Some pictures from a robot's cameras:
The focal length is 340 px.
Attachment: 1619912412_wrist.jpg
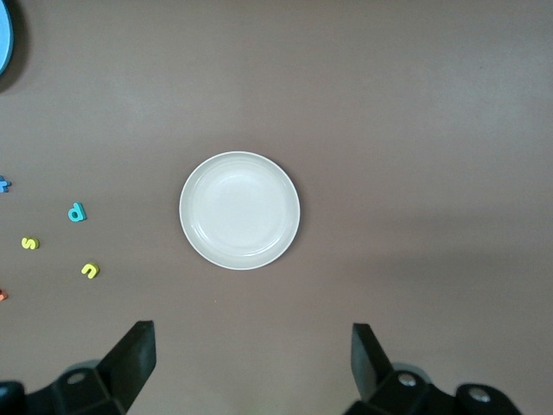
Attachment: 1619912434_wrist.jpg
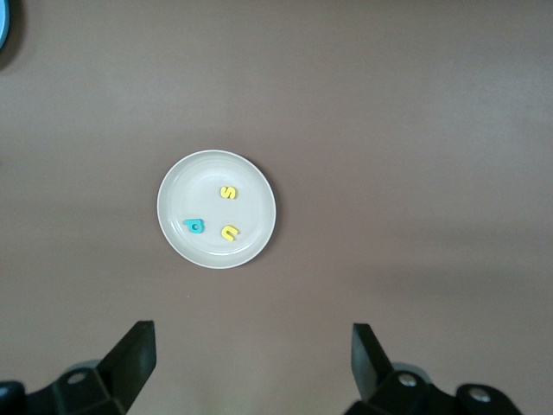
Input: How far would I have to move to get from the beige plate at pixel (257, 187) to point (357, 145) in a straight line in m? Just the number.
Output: 0.174
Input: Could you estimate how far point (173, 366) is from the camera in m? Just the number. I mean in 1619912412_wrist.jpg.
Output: 0.637
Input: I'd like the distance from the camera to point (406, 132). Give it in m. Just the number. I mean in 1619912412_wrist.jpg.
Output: 0.536
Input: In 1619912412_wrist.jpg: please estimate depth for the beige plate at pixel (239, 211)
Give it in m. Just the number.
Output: 0.567
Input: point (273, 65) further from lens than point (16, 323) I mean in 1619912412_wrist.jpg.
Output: no
